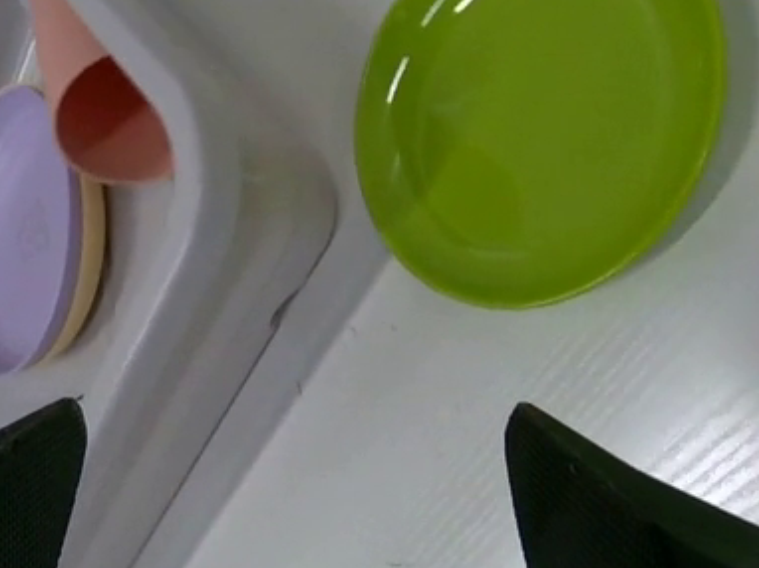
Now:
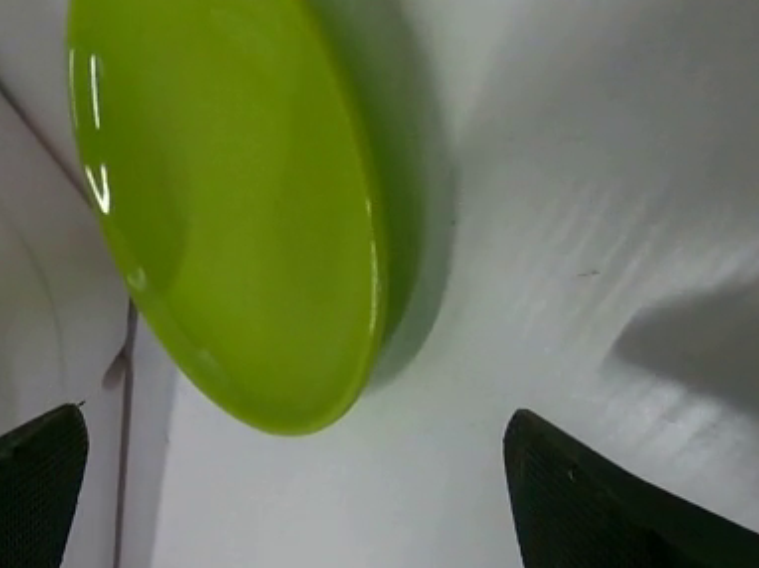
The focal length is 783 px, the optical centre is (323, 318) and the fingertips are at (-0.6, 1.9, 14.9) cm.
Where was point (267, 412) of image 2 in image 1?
[501, 287]
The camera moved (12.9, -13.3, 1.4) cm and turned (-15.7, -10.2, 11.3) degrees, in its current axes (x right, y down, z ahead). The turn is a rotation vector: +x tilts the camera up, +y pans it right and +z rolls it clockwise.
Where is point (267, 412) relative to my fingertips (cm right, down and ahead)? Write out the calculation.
Match in image 1: (501, 287)
Lens distortion: small
Corrected for the turn = (501, 287) rotated by (15.7, 10.2, -11.3) degrees = (637, 2)
Disparity in y = 2 - 412 = -410 px
Pixels from centre = 2 - 318 = -316 px
Depth = (focal length * move down - pixels from centre * move ahead) / disparity = (783 * (-13.3) - (-316) * 1.4) / (-410) = (-10413.9 - (-442.4)) / (-410) = -9971.5 / (-410) = 24.3 cm
Right of the camera = (x - centre x) * depth / focal length = (267 - 323) * 24.3 / 783 = -1.7 cm
Down from the camera = (y - centre y) * depth / focal length = (412 - 318) * 24.3 / 783 = 2.9 cm
From the fingertips = (right, down, depth) - fingertips = (-1.7, 2.9, 24.3) - (-0.6, 1.9, 14.9) = (-1.1, 1.0, 9.4) cm
Between the fingers? no
